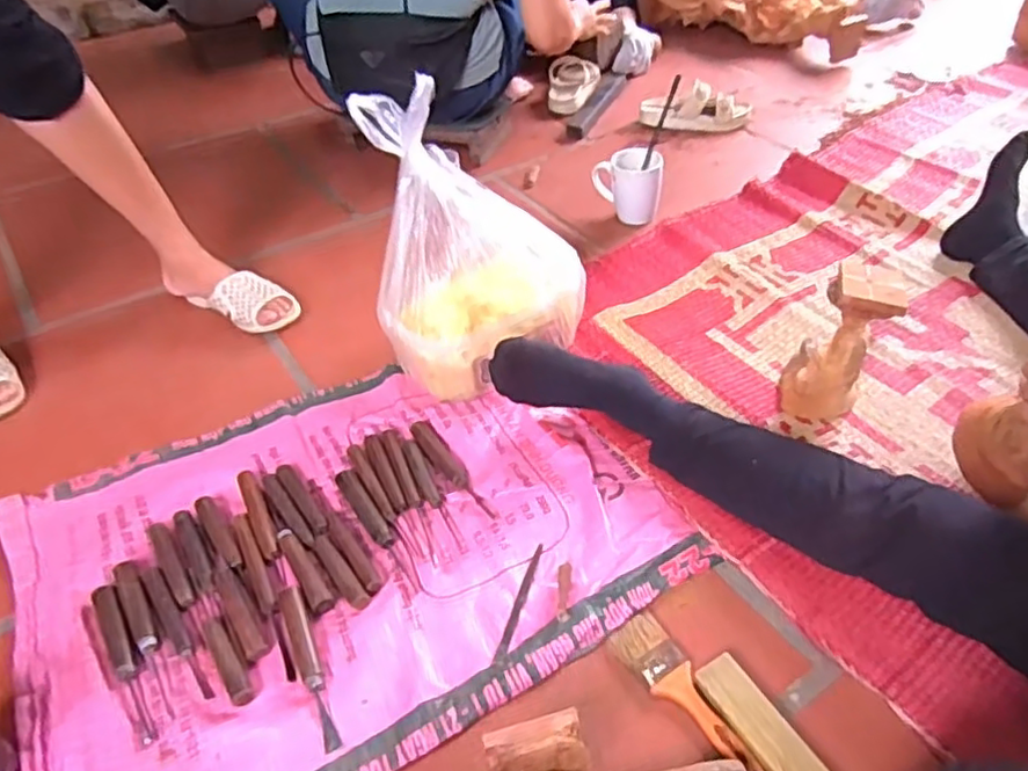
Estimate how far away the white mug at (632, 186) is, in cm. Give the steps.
Edges: (635, 146), (635, 227)
Real size: about 13.7 cm
Apparent size = 227 - 146 = 81 px
Focal length: about 740 px
Distance = focal length * real size / apparent size = 740 * 13.7 / 81 = 125.2 cm
